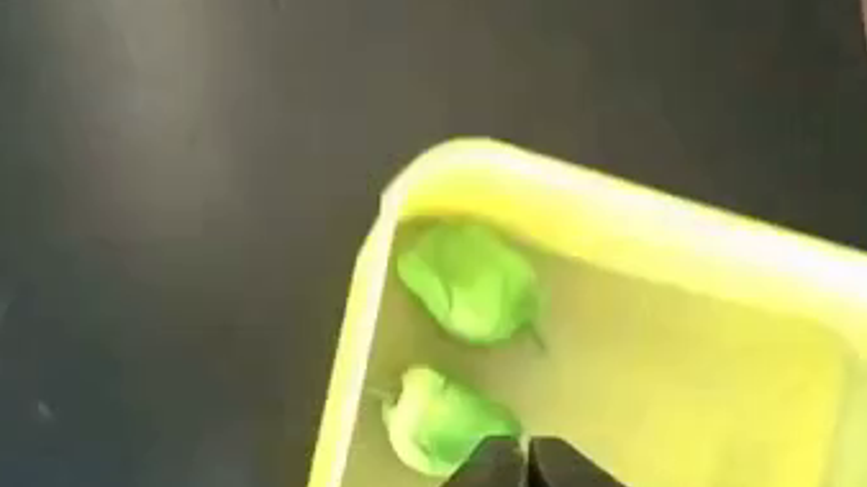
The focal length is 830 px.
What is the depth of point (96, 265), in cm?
20.0
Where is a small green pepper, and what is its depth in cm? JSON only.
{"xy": [439, 419], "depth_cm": 21.0}
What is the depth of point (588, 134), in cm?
23.3
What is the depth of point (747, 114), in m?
0.25
